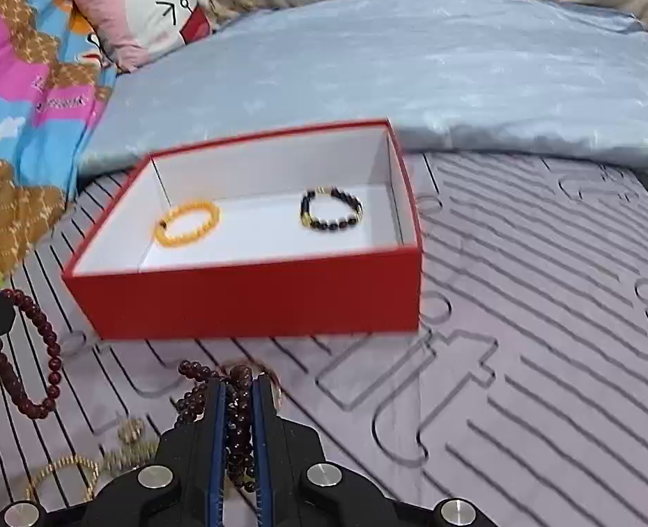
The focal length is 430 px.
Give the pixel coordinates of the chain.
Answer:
(60, 470)

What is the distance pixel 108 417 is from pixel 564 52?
856mm

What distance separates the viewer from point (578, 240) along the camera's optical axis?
311 mm

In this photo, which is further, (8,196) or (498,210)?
(8,196)

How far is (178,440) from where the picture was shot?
0.083 m

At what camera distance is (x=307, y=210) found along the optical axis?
377 millimetres

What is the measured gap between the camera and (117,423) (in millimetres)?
234

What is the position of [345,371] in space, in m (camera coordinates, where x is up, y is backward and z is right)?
(-0.063, -0.252, 0.014)

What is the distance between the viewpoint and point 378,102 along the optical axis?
0.478 metres

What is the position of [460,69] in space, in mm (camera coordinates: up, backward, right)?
(273, -553, 204)

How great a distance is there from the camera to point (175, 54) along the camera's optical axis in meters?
0.888

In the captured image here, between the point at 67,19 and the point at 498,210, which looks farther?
the point at 67,19

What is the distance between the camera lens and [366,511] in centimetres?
6.3

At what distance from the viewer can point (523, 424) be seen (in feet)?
0.681

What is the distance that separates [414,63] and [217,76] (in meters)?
0.321

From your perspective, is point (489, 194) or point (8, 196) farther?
point (8, 196)

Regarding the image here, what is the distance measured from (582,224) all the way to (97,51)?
2.948ft

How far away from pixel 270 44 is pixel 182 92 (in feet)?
0.858

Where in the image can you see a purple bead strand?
(238,424)

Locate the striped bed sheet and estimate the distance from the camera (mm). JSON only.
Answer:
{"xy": [552, 376], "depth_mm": 227}
